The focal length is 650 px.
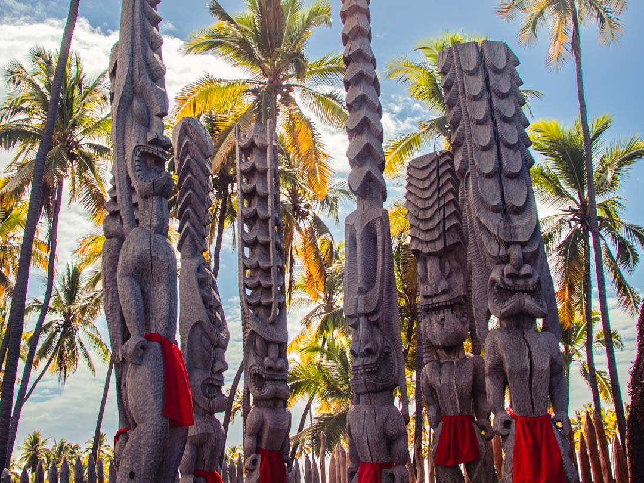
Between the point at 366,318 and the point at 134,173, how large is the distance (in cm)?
231

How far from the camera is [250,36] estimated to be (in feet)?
65.0

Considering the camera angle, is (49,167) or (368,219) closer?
(368,219)

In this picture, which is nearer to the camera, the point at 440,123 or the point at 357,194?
the point at 357,194

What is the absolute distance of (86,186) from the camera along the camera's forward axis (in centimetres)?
2166

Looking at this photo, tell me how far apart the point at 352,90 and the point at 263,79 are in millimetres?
14490

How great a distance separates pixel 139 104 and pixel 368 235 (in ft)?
7.65

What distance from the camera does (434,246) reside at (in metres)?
6.36

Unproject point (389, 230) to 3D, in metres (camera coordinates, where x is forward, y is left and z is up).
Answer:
(5.89, -0.60, 0.10)

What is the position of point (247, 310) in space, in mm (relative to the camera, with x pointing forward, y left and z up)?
(6876, 791, -727)

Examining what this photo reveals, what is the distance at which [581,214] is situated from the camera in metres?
19.2

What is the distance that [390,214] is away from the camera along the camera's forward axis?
20844mm

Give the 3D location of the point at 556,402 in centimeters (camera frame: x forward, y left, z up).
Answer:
(457, -163, -112)

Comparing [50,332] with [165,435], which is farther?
[50,332]

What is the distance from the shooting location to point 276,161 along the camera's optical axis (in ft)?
24.9

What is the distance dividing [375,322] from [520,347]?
4.39 feet

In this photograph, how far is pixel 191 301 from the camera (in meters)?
6.45

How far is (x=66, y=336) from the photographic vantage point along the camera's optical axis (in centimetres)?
2951

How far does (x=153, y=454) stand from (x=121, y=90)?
99.0 inches

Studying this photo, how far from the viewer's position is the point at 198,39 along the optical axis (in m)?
19.5

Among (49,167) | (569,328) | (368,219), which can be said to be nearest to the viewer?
(368,219)

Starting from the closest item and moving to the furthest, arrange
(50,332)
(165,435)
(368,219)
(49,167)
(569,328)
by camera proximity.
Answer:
(165,435)
(368,219)
(49,167)
(569,328)
(50,332)

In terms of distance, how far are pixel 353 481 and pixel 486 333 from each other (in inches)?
62.8
